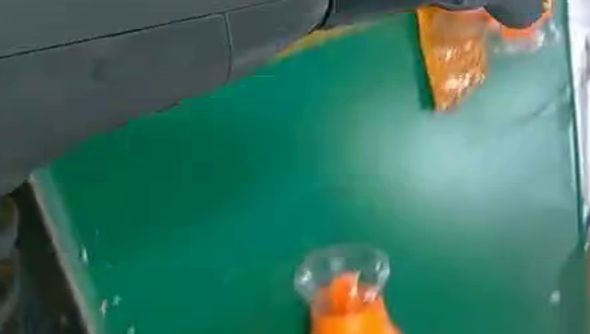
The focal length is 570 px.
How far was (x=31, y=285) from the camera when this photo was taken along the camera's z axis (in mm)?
294

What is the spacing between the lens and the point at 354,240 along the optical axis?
1.439 feet

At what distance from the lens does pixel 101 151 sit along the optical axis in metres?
0.29

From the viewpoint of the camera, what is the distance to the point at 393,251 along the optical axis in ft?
1.57

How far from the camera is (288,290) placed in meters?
0.39

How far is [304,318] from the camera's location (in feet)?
1.32

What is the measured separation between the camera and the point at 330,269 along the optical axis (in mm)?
387
